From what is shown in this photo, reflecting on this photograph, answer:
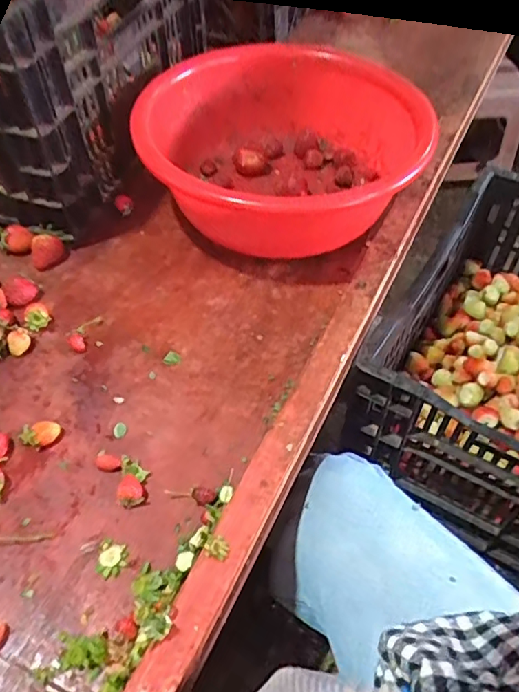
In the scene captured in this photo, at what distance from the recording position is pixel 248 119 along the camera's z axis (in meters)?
0.748

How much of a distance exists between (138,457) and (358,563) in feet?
0.654

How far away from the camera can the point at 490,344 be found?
70.5 cm

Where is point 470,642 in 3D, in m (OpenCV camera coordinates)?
(0.134, 0.188, 0.350)

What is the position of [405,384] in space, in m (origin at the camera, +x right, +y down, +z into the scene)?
(0.135, 0.035, 0.509)

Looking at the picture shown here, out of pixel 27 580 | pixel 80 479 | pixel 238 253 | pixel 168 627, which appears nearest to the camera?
pixel 168 627

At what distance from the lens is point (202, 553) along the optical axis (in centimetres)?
39.1

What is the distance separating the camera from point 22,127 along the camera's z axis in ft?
1.683

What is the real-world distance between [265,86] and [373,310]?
0.372 metres

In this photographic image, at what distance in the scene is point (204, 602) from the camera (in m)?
0.374

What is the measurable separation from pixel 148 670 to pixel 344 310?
0.342 metres

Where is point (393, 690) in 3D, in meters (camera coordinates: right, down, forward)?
(0.077, 0.198, 0.316)

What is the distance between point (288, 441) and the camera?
0.451 m

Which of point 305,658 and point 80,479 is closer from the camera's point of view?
point 80,479

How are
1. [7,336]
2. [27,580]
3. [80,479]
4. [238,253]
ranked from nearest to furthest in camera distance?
[27,580]
[80,479]
[7,336]
[238,253]

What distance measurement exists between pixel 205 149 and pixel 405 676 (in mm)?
644

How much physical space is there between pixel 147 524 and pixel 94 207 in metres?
0.369

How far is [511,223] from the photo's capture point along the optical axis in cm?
74.2

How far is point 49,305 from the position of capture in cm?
56.8

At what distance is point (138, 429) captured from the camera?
0.484 m

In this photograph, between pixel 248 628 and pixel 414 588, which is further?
pixel 248 628

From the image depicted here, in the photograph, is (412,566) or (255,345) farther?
(255,345)

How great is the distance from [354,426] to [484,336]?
23.5 cm
